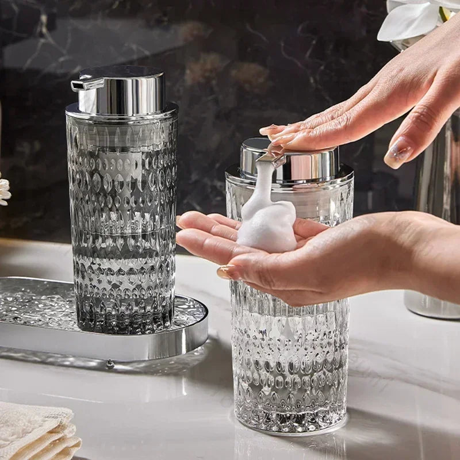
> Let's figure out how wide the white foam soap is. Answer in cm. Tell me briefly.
Probably around 3.2 cm.
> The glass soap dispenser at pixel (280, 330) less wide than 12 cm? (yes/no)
Yes.
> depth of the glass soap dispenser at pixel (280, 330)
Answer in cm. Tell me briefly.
Approximately 79.9 cm.
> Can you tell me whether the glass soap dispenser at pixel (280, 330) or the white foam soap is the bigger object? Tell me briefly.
my pick is the glass soap dispenser
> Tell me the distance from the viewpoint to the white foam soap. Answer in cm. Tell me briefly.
77.4 cm from the camera.
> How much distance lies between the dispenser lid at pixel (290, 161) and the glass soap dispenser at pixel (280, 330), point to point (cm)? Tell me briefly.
It's about 10.5 cm.
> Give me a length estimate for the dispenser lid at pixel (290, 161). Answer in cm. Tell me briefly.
It measures roughly 6.1 cm.
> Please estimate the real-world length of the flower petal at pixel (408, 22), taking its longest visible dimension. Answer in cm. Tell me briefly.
Somewhere around 4.8 cm.
